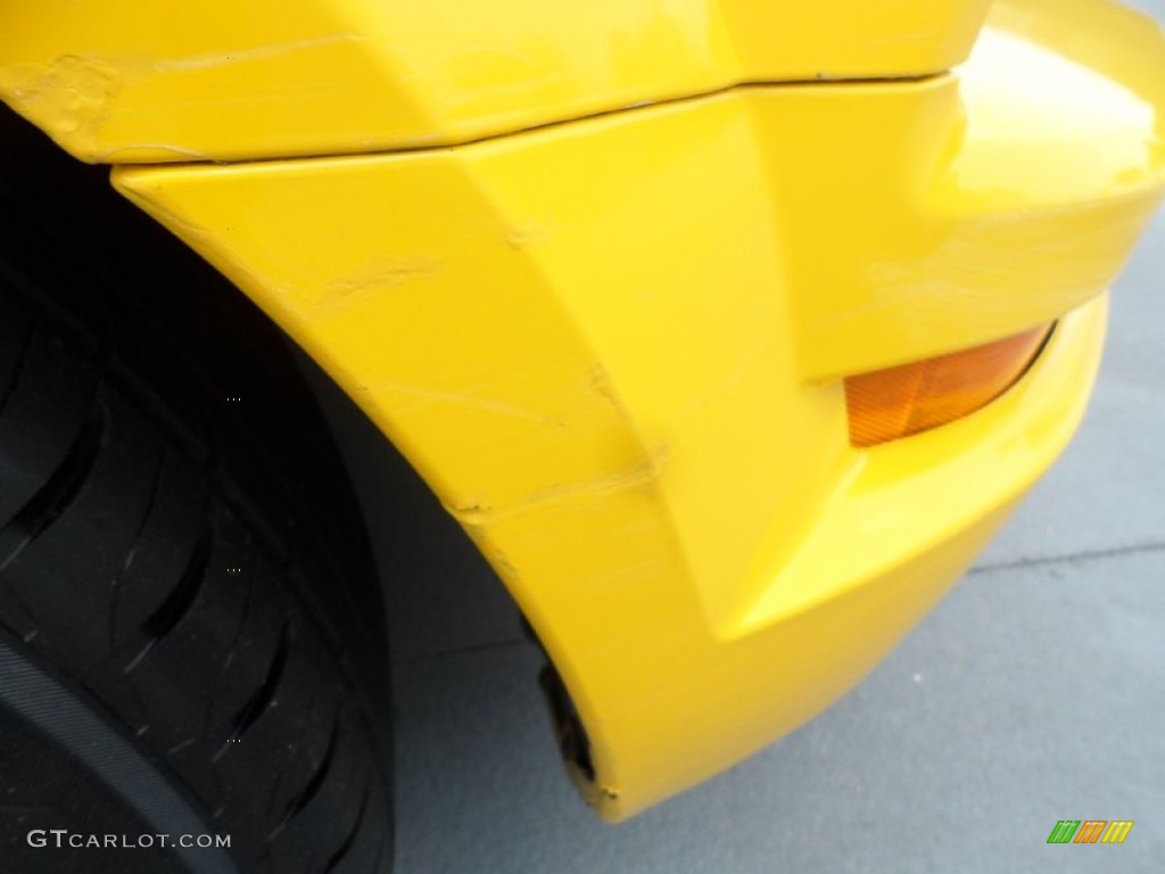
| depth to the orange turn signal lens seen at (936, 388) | 78.1 centimeters. |
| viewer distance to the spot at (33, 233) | 64.5 centimeters. |
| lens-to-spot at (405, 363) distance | 58.4 centimeters. |
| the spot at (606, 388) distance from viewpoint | 61.7 centimeters. |
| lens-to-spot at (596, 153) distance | 58.5 centimeters. |
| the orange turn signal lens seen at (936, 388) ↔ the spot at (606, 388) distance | 24.5 centimeters. |
